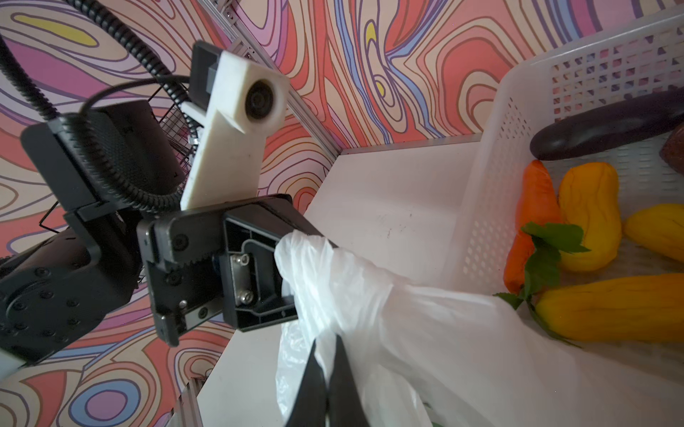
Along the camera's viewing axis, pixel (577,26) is 11.6 inches out.
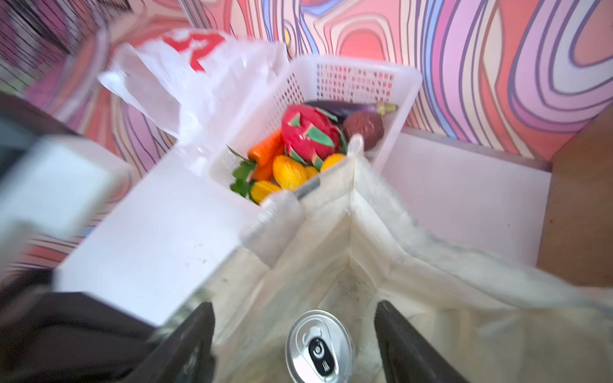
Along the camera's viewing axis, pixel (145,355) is 3.9 inches out.
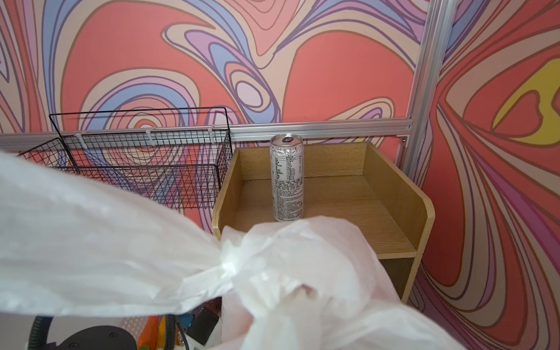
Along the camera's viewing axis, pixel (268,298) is 3.4 inches out.
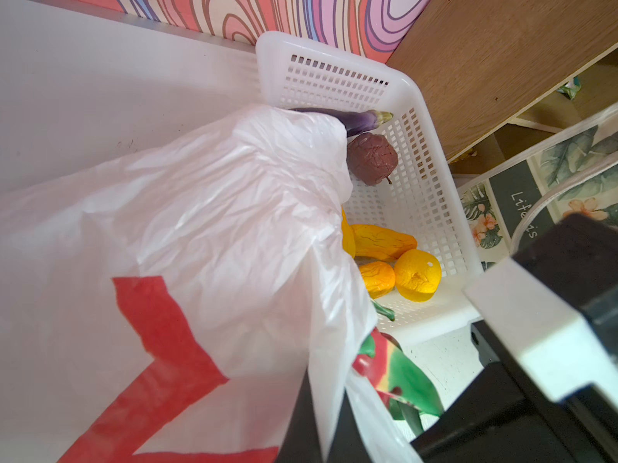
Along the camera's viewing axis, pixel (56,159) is 11.0 inches out.
